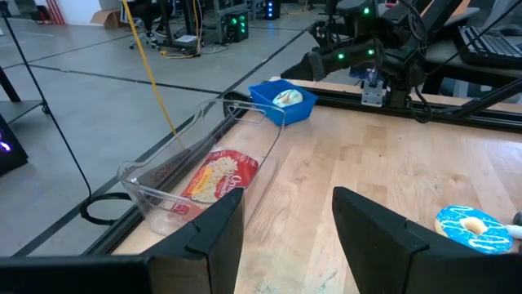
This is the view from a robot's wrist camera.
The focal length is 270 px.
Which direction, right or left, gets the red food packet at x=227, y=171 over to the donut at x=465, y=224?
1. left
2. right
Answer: 2. right
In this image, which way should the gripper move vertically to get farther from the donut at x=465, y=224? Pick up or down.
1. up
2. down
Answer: 1. up
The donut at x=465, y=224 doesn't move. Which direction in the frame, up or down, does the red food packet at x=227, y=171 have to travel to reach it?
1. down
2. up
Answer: 1. down
